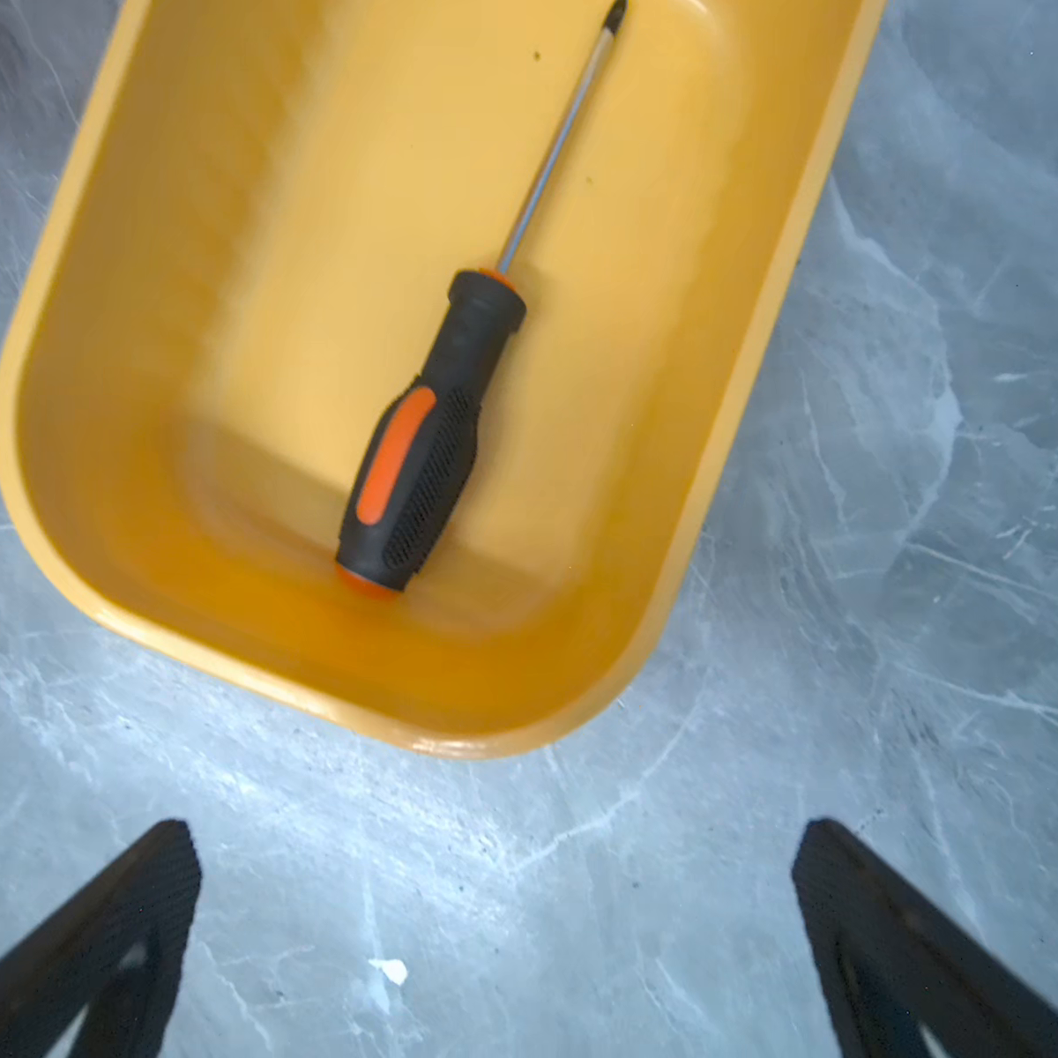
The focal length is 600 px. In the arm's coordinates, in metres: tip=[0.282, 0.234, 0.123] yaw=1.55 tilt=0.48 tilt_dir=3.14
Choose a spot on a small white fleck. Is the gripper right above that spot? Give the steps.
Small white fleck: pixel (388, 971)
Going straight down, the gripper lands at: (505, 743)
Error right in the picture ≈ -0.041 m
Error up in the picture ≈ -0.097 m
Picture right, in the arm's axes = (cos(yaw), sin(yaw)) = (cos(1.55), sin(1.55)) = (0.021, 1.000)
Picture up, in the arm's axes = (-sin(yaw), cos(yaw)) = (-1.000, 0.021)
Move = error right × picture right + error up × picture up = -0.041 × (0.021, 1.000) + (-0.097) × (-1.000, 0.021) = (0.096, -0.043) m
Goal = tip + move = (0.282, 0.234) + (0.096, -0.043) = (0.378, 0.191) m
Length of the move = √(0.096² + (-0.043)²) = 0.105 m
Lined up (within 0.02 m)? 0.105 ≥ 0.02, so no
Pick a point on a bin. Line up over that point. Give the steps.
Bin: pixel (110, 384)
Going straight down, the gripper lands at: (505, 743)
Error right in the picture ≈ -0.108 m
Error up in the picture ≈ 0.084 m
Picture right, in the arm's axes = (cos(yaw), sin(yaw)) = (cos(1.55), sin(1.55)) = (0.021, 1.000)
Picture up, in the arm's axes = (-sin(yaw), cos(yaw)) = (-1.000, 0.021)
Move = error right × picture right + error up × picture up = -0.108 × (0.021, 1.000) + 0.084 × (-1.000, 0.021) = (-0.086, -0.106) m
Goal = tip + move = (0.282, 0.234) + (-0.086, -0.106) = (0.196, 0.128) m
Length of the move = √((-0.086)² + (-0.106)²) = 0.136 m
Already lined up (within 0.02 m)? 0.136 ≥ 0.02, so no
